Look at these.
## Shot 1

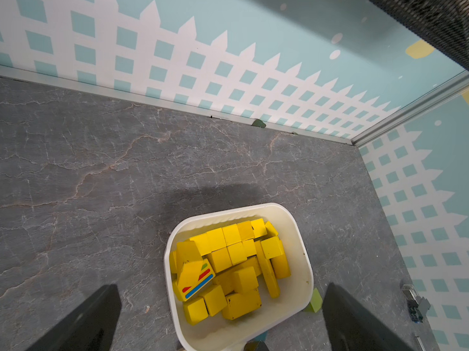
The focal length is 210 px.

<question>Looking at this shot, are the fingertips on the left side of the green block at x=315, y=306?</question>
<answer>yes</answer>
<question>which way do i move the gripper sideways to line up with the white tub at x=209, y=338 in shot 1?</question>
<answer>left</answer>
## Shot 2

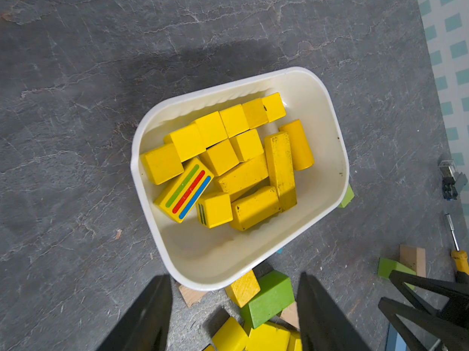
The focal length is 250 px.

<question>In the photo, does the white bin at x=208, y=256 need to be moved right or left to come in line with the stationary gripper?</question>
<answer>right</answer>
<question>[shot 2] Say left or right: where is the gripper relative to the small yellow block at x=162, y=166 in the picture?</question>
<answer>right</answer>
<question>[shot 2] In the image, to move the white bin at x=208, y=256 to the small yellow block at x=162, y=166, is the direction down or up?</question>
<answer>up</answer>
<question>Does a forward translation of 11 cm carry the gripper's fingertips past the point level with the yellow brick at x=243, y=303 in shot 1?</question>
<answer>no</answer>
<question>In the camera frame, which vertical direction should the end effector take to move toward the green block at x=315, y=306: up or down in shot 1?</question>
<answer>down</answer>
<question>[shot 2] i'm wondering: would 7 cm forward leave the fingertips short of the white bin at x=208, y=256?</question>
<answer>yes</answer>
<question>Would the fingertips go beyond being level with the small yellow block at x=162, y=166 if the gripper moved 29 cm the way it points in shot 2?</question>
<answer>yes</answer>
